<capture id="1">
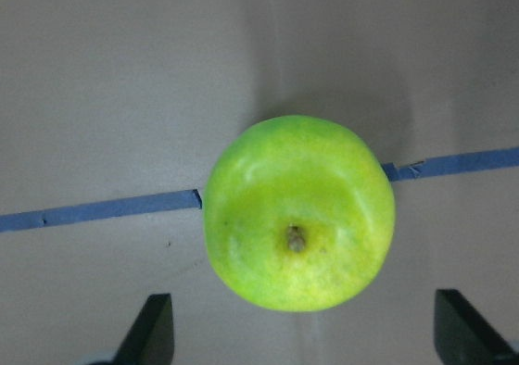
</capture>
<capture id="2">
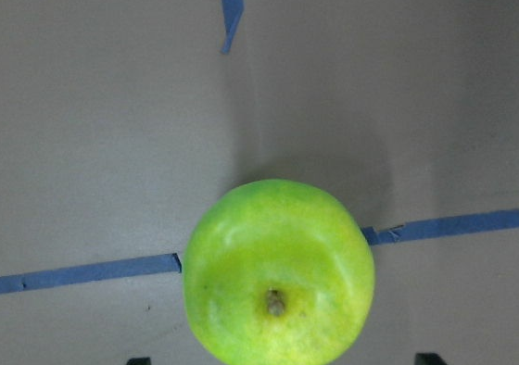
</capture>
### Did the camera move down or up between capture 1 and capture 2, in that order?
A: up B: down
A

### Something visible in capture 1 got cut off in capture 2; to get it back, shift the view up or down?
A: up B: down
B

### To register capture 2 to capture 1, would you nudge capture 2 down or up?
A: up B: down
A

